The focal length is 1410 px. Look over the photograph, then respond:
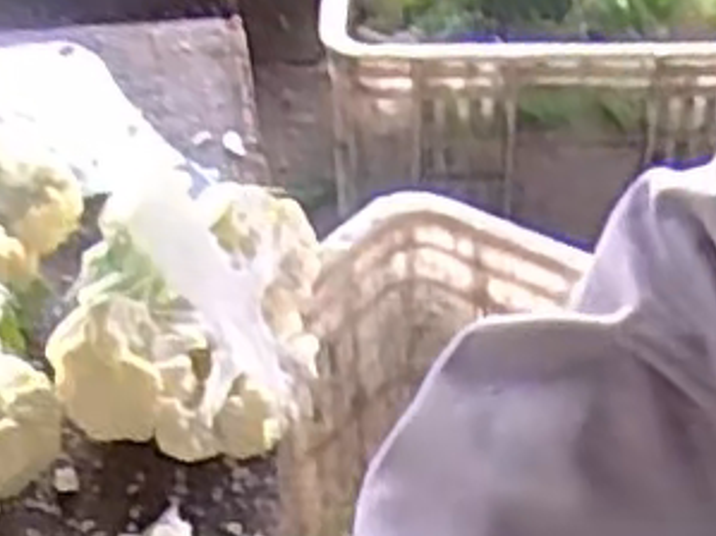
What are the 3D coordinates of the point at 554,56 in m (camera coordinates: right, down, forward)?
(0.133, -0.143, 0.950)

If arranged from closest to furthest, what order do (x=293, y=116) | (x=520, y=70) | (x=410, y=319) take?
(x=410, y=319)
(x=520, y=70)
(x=293, y=116)

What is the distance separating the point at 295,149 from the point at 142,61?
1.678 feet

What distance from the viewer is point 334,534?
0.881 metres

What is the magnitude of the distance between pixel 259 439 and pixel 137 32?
0.419 m

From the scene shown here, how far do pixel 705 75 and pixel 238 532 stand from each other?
20.75 inches

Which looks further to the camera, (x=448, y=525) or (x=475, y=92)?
(x=475, y=92)

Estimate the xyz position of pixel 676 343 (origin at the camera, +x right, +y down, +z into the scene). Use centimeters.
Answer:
(6.6, 1.6, 29.0)

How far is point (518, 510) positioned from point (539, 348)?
38 mm

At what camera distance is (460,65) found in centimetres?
95.5

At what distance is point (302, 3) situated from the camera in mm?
1972

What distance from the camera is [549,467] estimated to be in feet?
0.980

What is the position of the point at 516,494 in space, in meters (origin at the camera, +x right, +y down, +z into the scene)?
(0.034, 0.048, 0.299)

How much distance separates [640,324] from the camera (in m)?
0.293

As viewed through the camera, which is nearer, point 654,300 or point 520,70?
point 654,300

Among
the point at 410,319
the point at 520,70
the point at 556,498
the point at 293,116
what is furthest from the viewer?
the point at 293,116

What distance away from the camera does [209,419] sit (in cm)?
57.5

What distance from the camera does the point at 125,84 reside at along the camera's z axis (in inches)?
34.45

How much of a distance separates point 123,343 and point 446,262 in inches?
11.78

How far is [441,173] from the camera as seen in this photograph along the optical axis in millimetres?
1029

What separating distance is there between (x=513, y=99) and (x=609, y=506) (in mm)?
703

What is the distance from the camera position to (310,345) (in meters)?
0.637

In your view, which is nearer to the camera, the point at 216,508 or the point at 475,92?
the point at 216,508
